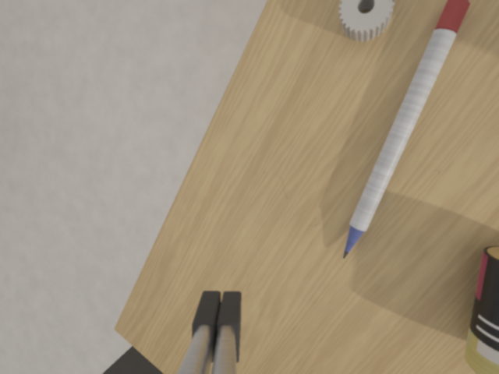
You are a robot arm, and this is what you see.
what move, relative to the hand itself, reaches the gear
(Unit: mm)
71mm right / 132mm up / 35mm forward

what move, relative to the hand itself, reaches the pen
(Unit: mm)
94mm right / 85mm up / 35mm forward

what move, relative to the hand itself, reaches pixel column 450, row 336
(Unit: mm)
130mm right / 40mm down / 41mm forward

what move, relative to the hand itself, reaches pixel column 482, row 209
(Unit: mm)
136mm right / 36mm up / 34mm forward

